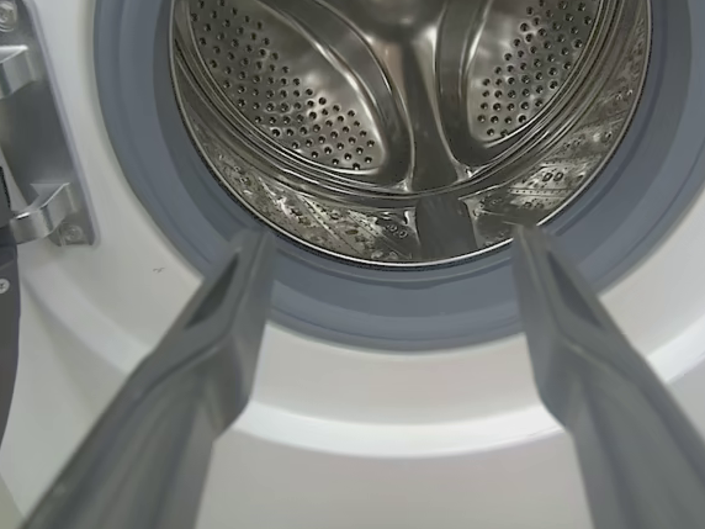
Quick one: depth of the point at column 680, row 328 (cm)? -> 39.9 cm.
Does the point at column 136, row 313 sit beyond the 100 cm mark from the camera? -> No.
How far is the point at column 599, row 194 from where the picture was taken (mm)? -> 397 mm.
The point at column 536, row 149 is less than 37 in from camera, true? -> Yes.
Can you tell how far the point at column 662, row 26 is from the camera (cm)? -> 32.0 cm.
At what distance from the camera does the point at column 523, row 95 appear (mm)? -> 711 mm.
